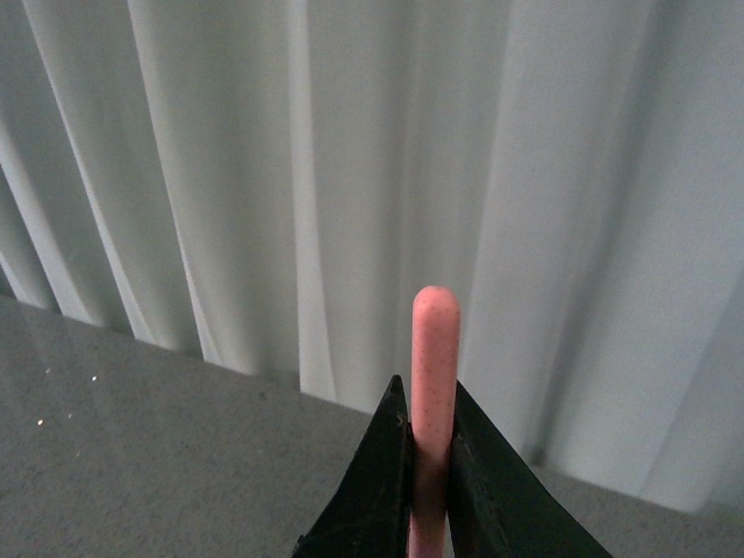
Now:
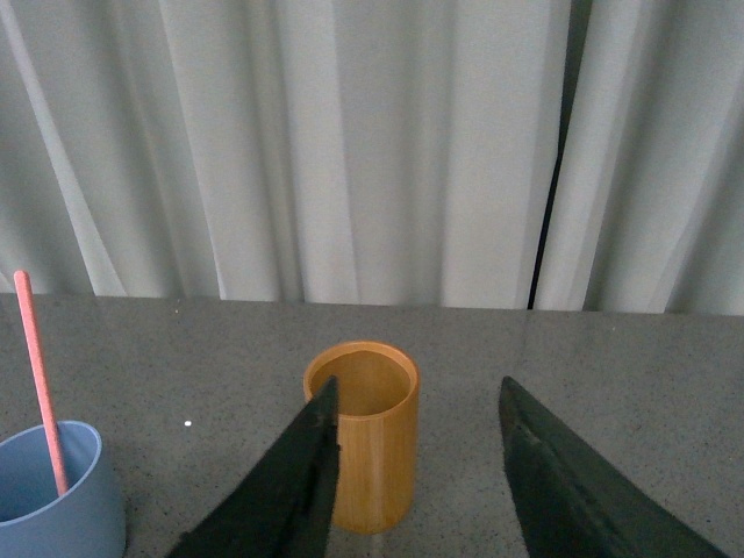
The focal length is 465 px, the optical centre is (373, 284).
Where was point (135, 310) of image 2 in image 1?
[348, 433]
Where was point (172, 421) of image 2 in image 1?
out of view
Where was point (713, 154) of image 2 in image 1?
out of view
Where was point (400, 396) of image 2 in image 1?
out of view
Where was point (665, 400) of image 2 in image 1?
out of view
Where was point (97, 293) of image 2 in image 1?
[304, 391]
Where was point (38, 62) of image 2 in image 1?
[319, 159]
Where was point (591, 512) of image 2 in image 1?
on the gripper
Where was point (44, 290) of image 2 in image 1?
[250, 369]
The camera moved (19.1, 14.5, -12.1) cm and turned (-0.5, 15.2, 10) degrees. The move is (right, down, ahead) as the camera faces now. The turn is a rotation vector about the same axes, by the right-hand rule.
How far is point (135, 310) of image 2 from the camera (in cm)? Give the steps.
Same point in image 1: (348, 433)
Lens distortion: small
Without the rotation = (348, 433) rotated by (0.5, -15.2, -10) degrees = (248, 448)
Disparity in y = 448 − 310 = 138 px
Pixels from centre = 448 − 284 = 164 px
Depth = (focal length × move down − pixels from centre × move ahead) / disparity = (465 × 14.5 − 164 × (-12.1)) / 138 = (6742.5 − (-1984.4)) / 138 = 8726.9 / 138 = 63.2 cm
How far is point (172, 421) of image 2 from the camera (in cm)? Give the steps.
Same point in image 1: out of view, so can't triangulate
Estimated depth ≈ 46.1 cm
